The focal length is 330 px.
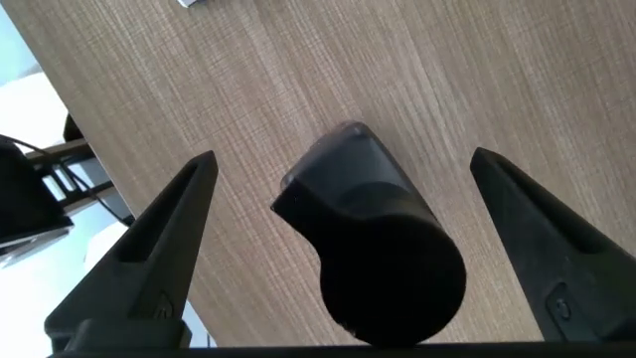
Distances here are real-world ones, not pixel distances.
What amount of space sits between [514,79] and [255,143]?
148 millimetres

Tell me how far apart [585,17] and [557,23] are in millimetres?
14

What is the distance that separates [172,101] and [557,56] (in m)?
0.22

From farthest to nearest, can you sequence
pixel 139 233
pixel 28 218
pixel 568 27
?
pixel 28 218
pixel 568 27
pixel 139 233

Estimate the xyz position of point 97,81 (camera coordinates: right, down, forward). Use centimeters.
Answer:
(-12.8, -5.6, 18.8)

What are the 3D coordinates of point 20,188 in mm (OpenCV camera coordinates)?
(-438, 18, 474)

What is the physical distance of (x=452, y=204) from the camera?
18.8 centimetres

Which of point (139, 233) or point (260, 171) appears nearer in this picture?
point (139, 233)

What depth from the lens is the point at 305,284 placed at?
199 mm

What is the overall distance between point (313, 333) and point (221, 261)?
0.07 m

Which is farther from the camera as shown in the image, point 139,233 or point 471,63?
point 471,63

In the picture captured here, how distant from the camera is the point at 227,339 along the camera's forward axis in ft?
0.68

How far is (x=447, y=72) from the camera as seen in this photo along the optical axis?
0.18m

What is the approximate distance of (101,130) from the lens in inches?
7.55

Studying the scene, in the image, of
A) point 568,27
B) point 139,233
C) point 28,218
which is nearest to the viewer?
point 139,233

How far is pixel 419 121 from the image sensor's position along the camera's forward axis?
183 mm

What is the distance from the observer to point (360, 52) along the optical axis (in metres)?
0.18

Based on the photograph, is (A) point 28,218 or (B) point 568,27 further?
(A) point 28,218

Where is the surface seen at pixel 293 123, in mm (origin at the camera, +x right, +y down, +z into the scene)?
(-14, -30, 187)

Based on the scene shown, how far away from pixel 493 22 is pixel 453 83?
0.04 metres

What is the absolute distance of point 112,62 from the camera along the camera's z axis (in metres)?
0.19

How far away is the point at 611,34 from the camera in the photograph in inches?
6.77

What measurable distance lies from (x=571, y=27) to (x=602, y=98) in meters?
0.04
